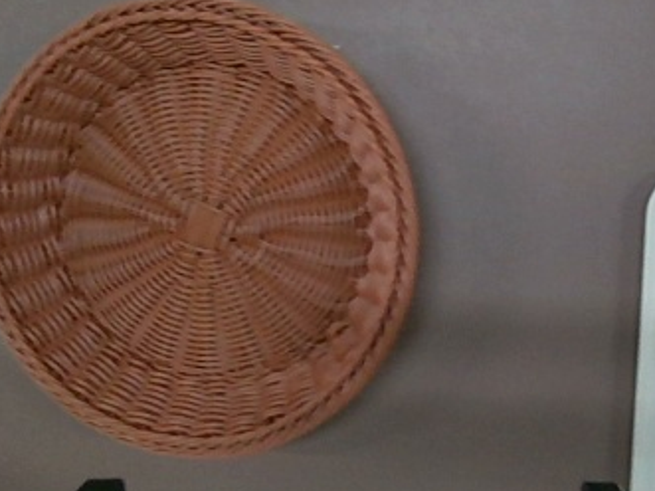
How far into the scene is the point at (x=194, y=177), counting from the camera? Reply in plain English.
The distance between the lens and the point at (x=194, y=177) is 52.9 cm.

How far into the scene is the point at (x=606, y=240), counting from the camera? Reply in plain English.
The distance between the lens and the point at (x=606, y=240) is 49.4 cm.

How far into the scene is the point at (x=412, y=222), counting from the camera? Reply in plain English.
The distance between the lens and the point at (x=412, y=222) is 46.1 cm.

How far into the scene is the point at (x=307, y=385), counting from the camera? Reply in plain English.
The distance between the lens and the point at (x=307, y=385) is 50.7 cm.

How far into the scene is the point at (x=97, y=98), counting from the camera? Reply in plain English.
The distance between the lens and the point at (x=97, y=98) is 53.5 cm.

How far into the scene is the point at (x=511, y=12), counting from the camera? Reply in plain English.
The distance between the lens and the point at (x=511, y=12) is 49.0 cm.

